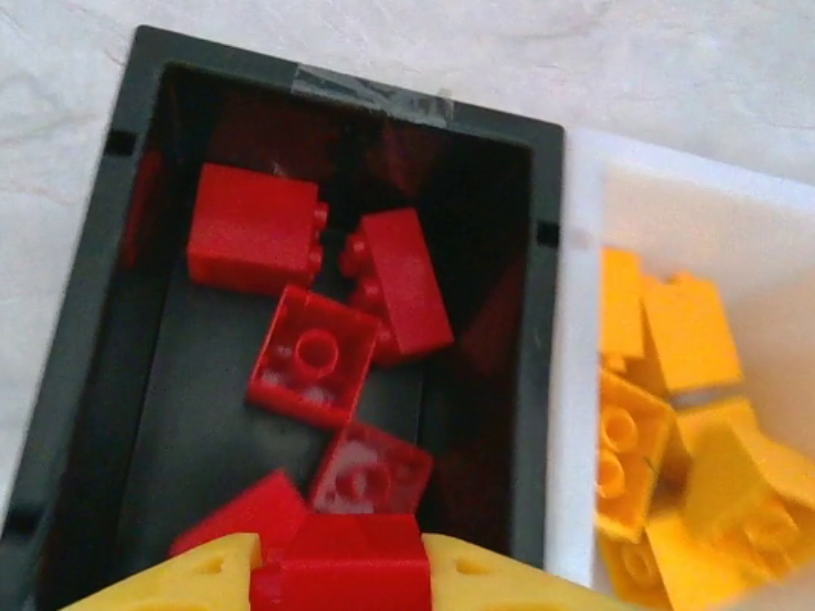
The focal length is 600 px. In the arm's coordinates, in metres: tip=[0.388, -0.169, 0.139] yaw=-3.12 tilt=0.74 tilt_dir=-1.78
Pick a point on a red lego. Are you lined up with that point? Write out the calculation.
Red lego: pixel (258, 223)
Spot straight below the gripper: (341, 571)
Gap right in the picture: about -0.009 m
Gap up in the picture: about 0.097 m
Picture right, in the arm's axes = (cos(yaw), sin(yaw)) = (cos(-3.12), sin(-3.12)) = (-1.000, -0.022)
Picture up, in the arm's axes = (-sin(yaw), cos(yaw)) = (0.022, -1.000)
Move = gap right * picture right + gap up * picture up = -0.009 * (-1.000, -0.022) + 0.097 * (0.022, -1.000) = (0.011, -0.097) m
Target = tip + move = (0.388, -0.169) + (0.011, -0.097) = (0.399, -0.266) m
Length of the move = sqrt(0.011^2 + (-0.097)^2) = 0.098 m
Lined up (within 0.02 m)? 0.098 >= 0.02, so no
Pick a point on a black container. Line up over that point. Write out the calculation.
Black container: pixel (147, 437)
Spot straight below the gripper: (341, 571)
Gap right in the picture: about -0.041 m
Gap up in the picture: about 0.032 m
Picture right, in the arm's axes = (cos(yaw), sin(yaw)) = (cos(-3.12), sin(-3.12)) = (-1.000, -0.022)
Picture up, in the arm's axes = (-sin(yaw), cos(yaw)) = (0.022, -1.000)
Move = gap right * picture right + gap up * picture up = -0.041 * (-1.000, -0.022) + 0.032 * (0.022, -1.000) = (0.042, -0.031) m
Target = tip + move = (0.388, -0.169) + (0.042, -0.031) = (0.430, -0.200) m
Length of the move = sqrt(0.042^2 + (-0.031)^2) = 0.052 m
Already lined up (within 0.02 m)? 0.052 >= 0.02, so no
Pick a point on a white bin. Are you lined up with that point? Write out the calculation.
White bin: pixel (750, 231)
Spot straight below the gripper: (341, 571)
Gap right in the picture: about 0.146 m
Gap up in the picture: about 0.093 m
Picture right, in the arm's axes = (cos(yaw), sin(yaw)) = (cos(-3.12), sin(-3.12)) = (-1.000, -0.022)
Picture up, in the arm's axes = (-sin(yaw), cos(yaw)) = (0.022, -1.000)
Move = gap right * picture right + gap up * picture up = 0.146 * (-1.000, -0.022) + 0.093 * (0.022, -1.000) = (-0.144, -0.096) m
Target = tip + move = (0.388, -0.169) + (-0.144, -0.096) = (0.244, -0.265) m
Length of the move = sqrt((-0.144)^2 + (-0.096)^2) = 0.173 m
Lined up (within 0.02 m)? 0.173 >= 0.02, so no
